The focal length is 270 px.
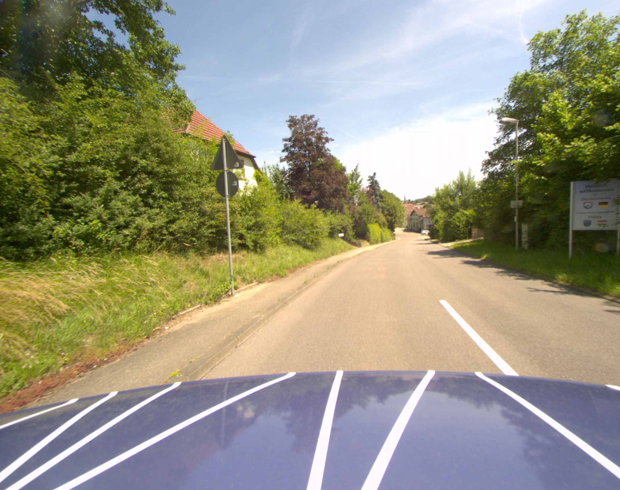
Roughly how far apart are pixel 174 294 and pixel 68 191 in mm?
2988

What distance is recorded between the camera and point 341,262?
13.6m

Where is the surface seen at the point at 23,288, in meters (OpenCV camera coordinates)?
(-3.72, 0.56, 4.05)

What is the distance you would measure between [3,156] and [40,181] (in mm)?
885

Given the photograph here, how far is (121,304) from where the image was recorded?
16.1ft

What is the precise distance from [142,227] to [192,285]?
65.3 inches

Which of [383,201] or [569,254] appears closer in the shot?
[569,254]

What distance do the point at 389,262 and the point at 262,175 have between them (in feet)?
47.2

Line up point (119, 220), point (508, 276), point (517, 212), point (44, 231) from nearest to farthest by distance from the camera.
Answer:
point (44, 231), point (119, 220), point (508, 276), point (517, 212)

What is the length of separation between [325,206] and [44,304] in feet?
75.4

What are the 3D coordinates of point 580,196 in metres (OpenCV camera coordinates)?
(8.21, -1.46, 7.25)

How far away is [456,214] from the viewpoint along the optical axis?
2851 cm

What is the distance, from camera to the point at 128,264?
5745 millimetres

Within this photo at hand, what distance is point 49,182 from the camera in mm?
5191

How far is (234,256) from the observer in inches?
386

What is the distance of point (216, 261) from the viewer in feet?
29.0

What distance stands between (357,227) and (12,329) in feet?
92.6

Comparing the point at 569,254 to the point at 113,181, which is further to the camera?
the point at 569,254

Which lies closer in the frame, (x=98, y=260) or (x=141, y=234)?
(x=98, y=260)

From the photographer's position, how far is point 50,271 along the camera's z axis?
5071mm

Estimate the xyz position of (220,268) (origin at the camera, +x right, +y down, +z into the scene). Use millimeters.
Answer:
(-2467, 666, 8120)

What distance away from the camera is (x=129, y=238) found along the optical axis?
5.96 metres

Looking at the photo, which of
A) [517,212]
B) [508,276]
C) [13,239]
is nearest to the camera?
[13,239]
